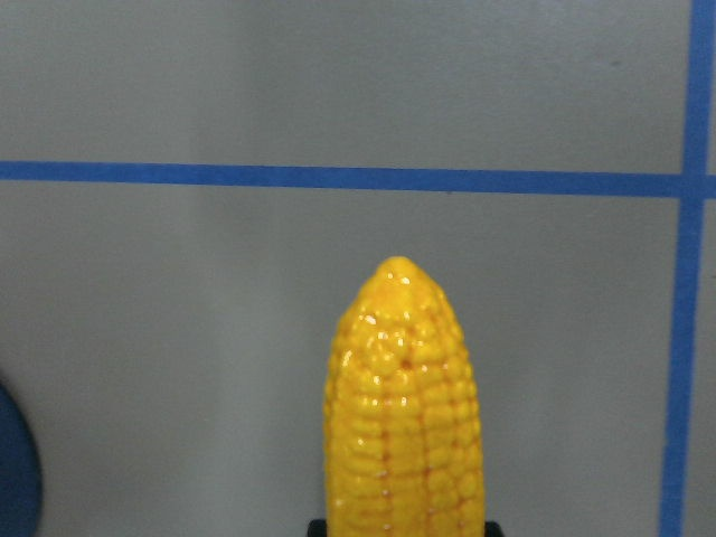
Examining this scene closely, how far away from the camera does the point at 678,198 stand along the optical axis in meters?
0.22

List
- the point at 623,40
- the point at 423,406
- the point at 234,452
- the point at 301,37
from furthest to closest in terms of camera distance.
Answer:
the point at 234,452 > the point at 301,37 > the point at 623,40 > the point at 423,406

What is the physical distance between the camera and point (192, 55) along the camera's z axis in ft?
0.83

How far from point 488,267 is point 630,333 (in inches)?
2.69

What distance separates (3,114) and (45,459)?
7.44 inches

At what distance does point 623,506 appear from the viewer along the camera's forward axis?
235 mm

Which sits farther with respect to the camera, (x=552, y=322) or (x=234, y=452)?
(x=234, y=452)

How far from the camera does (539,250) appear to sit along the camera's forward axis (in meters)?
0.23

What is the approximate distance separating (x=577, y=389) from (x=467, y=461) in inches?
4.90

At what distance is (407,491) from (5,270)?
0.26 m

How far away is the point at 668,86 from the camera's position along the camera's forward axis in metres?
0.22

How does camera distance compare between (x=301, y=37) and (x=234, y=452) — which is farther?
(x=234, y=452)

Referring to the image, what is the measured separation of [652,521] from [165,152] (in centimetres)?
29.0

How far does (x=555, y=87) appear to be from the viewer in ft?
0.74

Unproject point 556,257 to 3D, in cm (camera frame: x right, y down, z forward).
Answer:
(8.9, -0.4, 23.1)

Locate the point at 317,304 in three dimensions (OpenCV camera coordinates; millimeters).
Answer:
(-20, 19, 252)

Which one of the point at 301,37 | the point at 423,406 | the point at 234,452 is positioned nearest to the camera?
the point at 423,406

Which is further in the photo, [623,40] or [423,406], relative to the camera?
[623,40]

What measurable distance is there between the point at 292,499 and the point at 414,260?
13.7cm

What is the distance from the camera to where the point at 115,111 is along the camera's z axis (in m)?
0.26

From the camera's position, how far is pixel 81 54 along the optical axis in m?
0.26

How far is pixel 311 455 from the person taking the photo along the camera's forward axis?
25.9 cm

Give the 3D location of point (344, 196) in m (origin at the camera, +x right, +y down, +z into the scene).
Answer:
(-0.007, -0.034, 0.245)
